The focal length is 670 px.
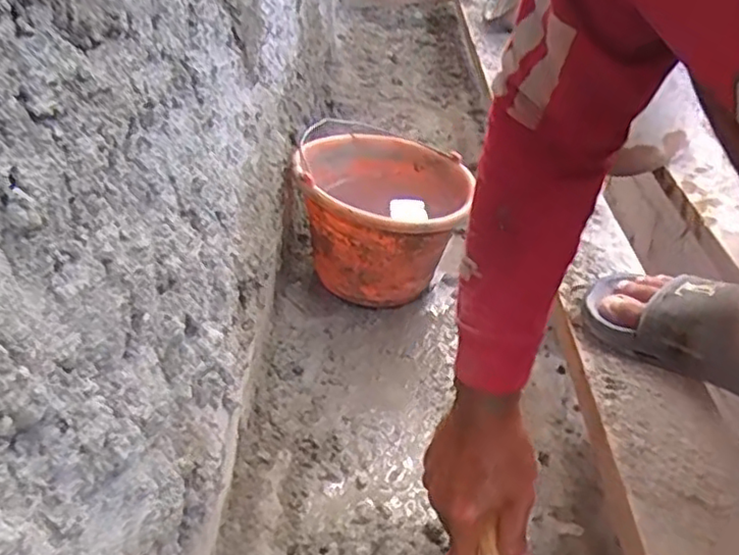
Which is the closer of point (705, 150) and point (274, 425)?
point (274, 425)

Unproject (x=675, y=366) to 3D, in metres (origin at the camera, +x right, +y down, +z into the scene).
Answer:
(0.267, 0.078, 0.571)

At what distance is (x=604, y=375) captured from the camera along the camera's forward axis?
22.32 inches

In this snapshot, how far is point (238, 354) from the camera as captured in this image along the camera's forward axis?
1.907ft

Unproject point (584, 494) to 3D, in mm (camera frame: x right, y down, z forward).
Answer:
(213, 215, 654)

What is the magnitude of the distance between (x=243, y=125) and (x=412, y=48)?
3.909ft

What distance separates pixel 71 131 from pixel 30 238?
0.208 ft

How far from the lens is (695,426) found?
517mm

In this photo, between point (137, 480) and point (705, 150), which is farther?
point (705, 150)

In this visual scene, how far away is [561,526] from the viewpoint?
627 millimetres

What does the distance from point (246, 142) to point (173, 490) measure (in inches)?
14.08

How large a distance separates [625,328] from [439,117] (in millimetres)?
913

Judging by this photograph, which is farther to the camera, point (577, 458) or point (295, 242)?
point (295, 242)

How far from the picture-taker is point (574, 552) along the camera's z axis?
1.991 ft

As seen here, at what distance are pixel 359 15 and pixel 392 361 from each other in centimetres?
132.1

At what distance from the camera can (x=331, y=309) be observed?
863mm

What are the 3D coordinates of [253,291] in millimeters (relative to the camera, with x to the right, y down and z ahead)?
(-110, 13, 651)

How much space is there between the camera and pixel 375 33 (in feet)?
5.80

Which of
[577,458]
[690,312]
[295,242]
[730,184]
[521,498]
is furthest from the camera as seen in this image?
[295,242]

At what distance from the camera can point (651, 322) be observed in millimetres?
572

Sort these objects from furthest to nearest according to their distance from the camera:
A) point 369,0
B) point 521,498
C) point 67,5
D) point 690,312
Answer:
point 369,0
point 690,312
point 521,498
point 67,5

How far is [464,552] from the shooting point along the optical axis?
0.51 meters

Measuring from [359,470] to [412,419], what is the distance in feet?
0.29
